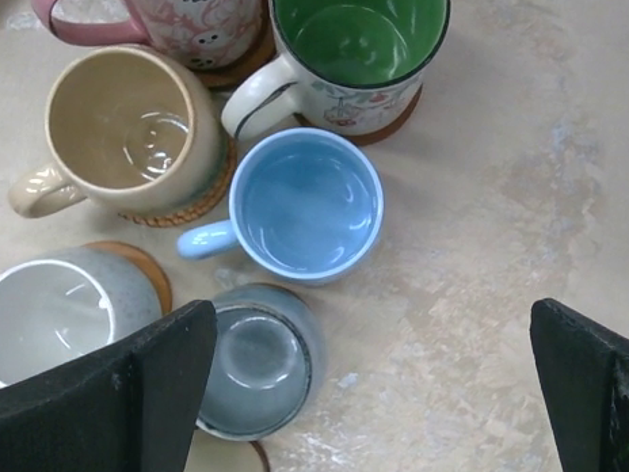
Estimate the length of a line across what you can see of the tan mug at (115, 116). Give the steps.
Physical size ~ 9.4 cm
Edges: (114, 46), (118, 210)
Apparent size = sqrt((118 - 114)**2 + (210 - 46)**2) = 164 px
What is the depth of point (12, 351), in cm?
31.8
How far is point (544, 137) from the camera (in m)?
0.432
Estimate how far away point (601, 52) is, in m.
0.441
